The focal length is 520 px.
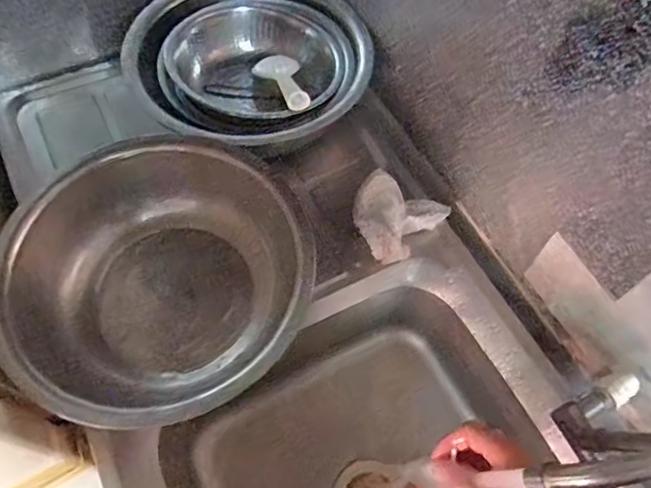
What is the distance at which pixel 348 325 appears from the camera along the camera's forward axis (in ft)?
2.647

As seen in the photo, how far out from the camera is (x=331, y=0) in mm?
795

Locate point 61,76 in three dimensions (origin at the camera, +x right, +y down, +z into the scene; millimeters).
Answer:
(-431, -274, 865)

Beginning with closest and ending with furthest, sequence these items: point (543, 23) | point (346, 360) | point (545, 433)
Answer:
point (543, 23) < point (545, 433) < point (346, 360)

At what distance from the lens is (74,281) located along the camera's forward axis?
1.963 feet

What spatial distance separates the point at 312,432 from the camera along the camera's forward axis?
768 mm

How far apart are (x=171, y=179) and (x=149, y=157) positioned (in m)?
0.036

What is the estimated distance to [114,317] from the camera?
2.016 ft

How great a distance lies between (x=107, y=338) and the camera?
605mm

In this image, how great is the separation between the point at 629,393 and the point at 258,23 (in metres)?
0.673

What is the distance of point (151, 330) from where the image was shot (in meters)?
0.630

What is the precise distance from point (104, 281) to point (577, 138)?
53.0 centimetres

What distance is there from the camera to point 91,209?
61.3 cm

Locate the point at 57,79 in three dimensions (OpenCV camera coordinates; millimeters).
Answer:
(-433, -266, 858)

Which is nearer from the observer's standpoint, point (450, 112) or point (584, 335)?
point (584, 335)

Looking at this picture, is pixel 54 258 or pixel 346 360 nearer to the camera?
pixel 54 258

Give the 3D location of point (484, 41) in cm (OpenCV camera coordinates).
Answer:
(17.0, -21.7, 55.6)

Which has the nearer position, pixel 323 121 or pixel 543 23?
pixel 543 23

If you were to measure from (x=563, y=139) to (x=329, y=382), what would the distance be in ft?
1.583

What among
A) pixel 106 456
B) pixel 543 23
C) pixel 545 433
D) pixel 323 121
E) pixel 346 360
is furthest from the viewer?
pixel 346 360

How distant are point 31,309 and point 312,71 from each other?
0.529m

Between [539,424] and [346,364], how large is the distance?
0.290m

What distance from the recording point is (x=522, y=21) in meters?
0.492
